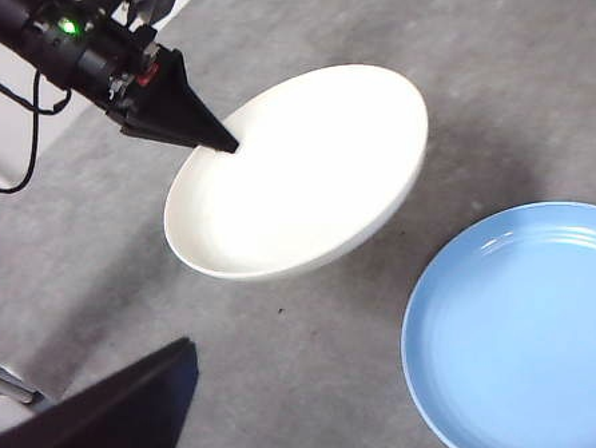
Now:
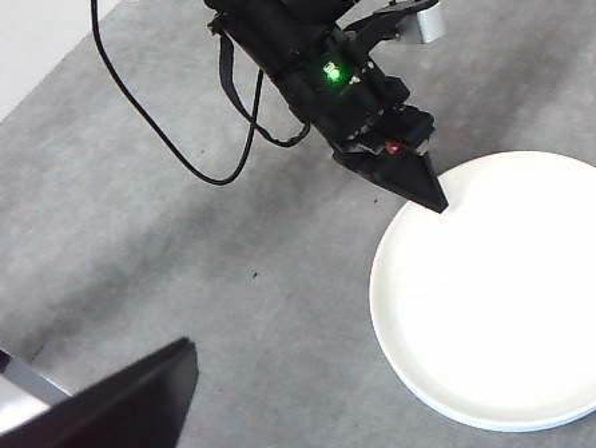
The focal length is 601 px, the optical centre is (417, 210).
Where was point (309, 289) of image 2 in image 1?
[334, 325]
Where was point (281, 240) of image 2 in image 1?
[307, 273]
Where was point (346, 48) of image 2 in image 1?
moved
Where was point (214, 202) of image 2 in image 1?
hidden
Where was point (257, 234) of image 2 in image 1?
hidden
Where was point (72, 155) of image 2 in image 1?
[108, 189]
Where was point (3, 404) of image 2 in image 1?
hidden
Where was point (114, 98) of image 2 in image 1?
hidden
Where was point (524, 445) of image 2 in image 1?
out of view
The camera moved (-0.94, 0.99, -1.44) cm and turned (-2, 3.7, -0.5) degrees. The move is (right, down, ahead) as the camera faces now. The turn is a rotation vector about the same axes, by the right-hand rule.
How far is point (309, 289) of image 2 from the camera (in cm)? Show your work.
Same point in image 1: (334, 325)
Lens distortion: small
Without the rotation = (334, 325) rotated by (2, -3.7, 0.5) degrees = (294, 304)
Parallax in x = 294 − 309 = -15 px
Pixels from centre = 294 − 417 = -123 px
Depth = (focal length × move right − pixels from centre × move ahead) ÷ parallax = (601 × (-0.94) − (-123) × (-1.44)) ÷ (-15) = (-564.94 − 177.12) ÷ (-15) = -742.06 ÷ (-15) = 49.5 cm
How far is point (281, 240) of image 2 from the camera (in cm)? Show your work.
Same point in image 1: (307, 273)
Lens distortion: small
Without the rotation = (307, 273) rotated by (2, -3.7, 0.5) degrees = (266, 251)
Parallax in x = 266 − 281 = -15 px
Pixels from centre = 266 − 417 = -151 px
Depth = (focal length × move right − pixels from centre × move ahead) ÷ parallax = (601 × (-0.94) − (-151) × (-1.44)) ÷ (-15) = (-564.94 − 217.44) ÷ (-15) = -782.38 ÷ (-15) = 52.2 cm
